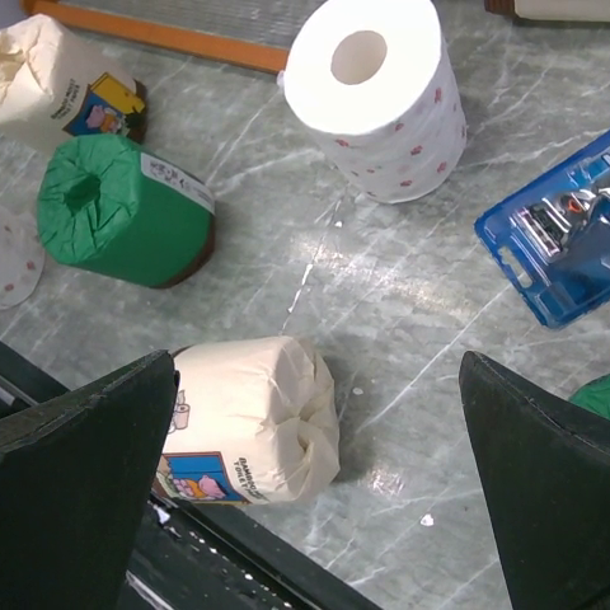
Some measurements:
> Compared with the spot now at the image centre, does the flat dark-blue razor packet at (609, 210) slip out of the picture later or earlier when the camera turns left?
earlier
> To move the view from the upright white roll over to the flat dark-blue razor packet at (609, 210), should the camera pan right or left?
right
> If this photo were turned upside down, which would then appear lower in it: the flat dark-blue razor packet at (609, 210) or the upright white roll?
the upright white roll
